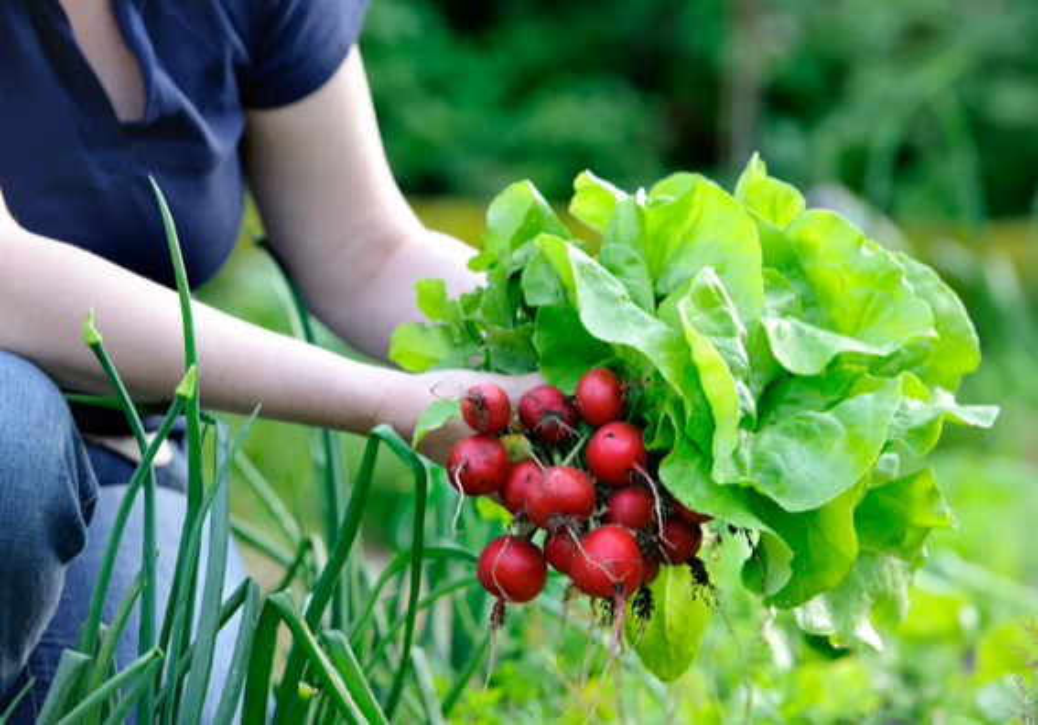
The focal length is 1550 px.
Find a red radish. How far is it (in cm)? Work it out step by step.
Location: (561, 495)
Opposite edges: (526, 504), (594, 486)
Span in the image = √((594 - 526)² + (504 - 486)²) = 70 px
Real span ≈ 3.3 cm
Depth = focal length × real span / span in the image = 1550 × 3.3 / 70 = 73.1 cm
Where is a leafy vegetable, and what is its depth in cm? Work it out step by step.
Location: (738, 376)
Opposite edges: (491, 205), (947, 524)
Span in the image = √((947 - 491)² + (524 - 205)²) = 557 px
Real span ≈ 28.0 cm
Depth = focal length × real span / span in the image = 1550 × 28.0 / 557 = 77.9 cm
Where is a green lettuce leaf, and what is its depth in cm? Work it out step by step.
Location: (632, 330)
Opposite edges: (548, 237), (713, 434)
Span in the image = √((713 - 548)² + (434 - 237)²) = 257 px
Real span ≈ 12.2 cm
Depth = focal length × real span / span in the image = 1550 × 12.2 / 257 = 73.6 cm
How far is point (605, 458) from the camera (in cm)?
73.7
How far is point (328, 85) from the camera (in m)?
0.973
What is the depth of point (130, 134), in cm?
88.1
